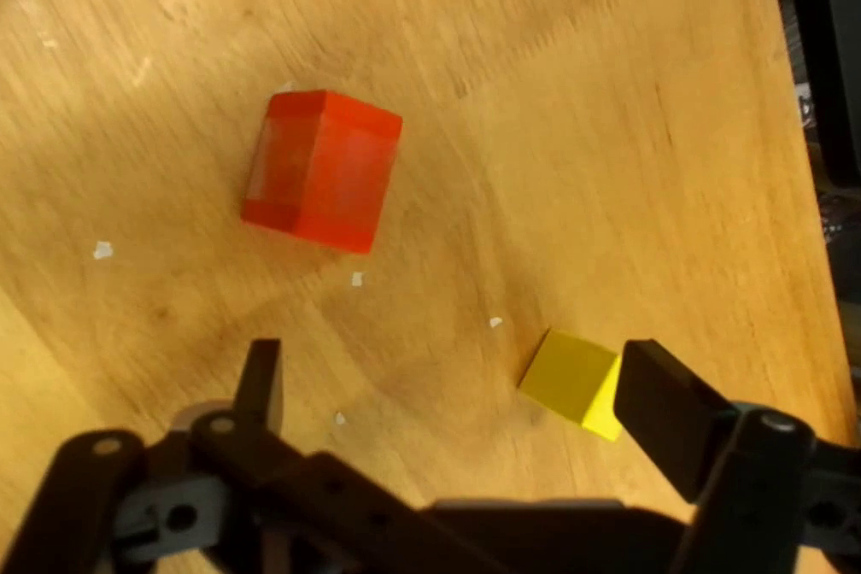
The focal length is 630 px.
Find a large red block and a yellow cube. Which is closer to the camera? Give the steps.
Large red block: at (329, 174), depth ≈ 16.9 cm
Yellow cube: at (568, 375), depth ≈ 23.2 cm
Depths: 16.9 < 23.2
Closer to the camera: large red block
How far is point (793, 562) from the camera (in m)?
0.075
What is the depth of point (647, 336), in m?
0.263
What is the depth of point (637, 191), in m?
0.245
